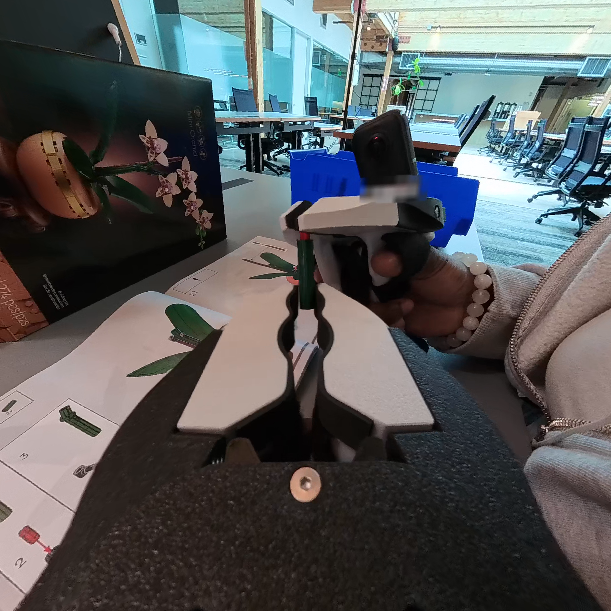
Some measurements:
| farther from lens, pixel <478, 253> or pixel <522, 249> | Pixel <522, 249>. |
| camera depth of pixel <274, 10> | 448.3 centimeters. |
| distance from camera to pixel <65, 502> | 13.3 centimeters. |
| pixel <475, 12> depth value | 460.3 centimeters. |
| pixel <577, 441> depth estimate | 12.7 centimeters. |
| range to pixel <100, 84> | 20.6 centimeters. |
